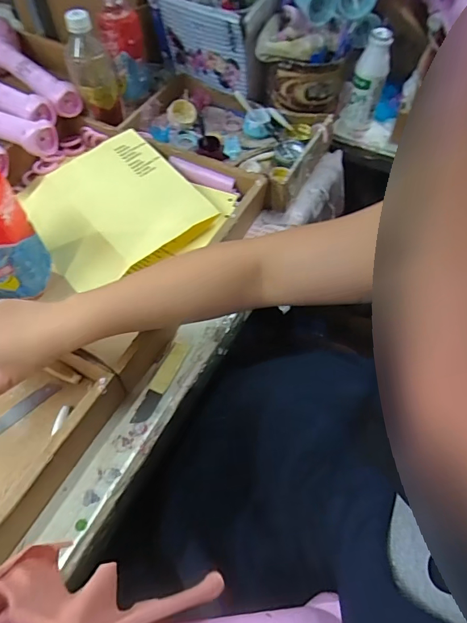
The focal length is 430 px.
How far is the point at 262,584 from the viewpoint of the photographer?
1.395 feet

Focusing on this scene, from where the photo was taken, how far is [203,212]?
0.582 metres

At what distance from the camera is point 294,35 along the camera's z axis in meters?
0.647

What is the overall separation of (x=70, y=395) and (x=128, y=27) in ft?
1.765

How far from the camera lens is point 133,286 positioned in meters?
0.386

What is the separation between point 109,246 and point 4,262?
0.125 metres

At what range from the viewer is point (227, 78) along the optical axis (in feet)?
2.349

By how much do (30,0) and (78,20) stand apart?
0.272m

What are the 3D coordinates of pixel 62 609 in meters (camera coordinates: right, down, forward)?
(-0.103, 0.180, 0.259)

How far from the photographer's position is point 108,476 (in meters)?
0.429

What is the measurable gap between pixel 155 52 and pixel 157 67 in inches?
1.32

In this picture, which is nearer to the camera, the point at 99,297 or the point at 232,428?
the point at 99,297

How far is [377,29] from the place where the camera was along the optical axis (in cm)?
63.7

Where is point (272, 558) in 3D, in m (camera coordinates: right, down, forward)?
(0.041, 0.258, 0.449)

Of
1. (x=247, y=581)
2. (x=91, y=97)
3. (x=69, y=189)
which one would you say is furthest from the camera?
(x=91, y=97)

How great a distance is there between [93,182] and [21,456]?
36.1cm

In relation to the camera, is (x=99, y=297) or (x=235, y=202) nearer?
(x=99, y=297)

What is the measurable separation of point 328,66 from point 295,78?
0.051m

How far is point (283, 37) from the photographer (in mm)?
651

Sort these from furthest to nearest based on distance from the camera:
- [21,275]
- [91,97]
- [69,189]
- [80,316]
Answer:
[91,97]
[69,189]
[21,275]
[80,316]

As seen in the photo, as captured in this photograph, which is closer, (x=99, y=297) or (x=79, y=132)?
(x=99, y=297)

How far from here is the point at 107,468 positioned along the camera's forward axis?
1.419 ft

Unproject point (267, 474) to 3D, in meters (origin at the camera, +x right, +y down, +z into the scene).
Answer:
(0.042, 0.205, 0.538)
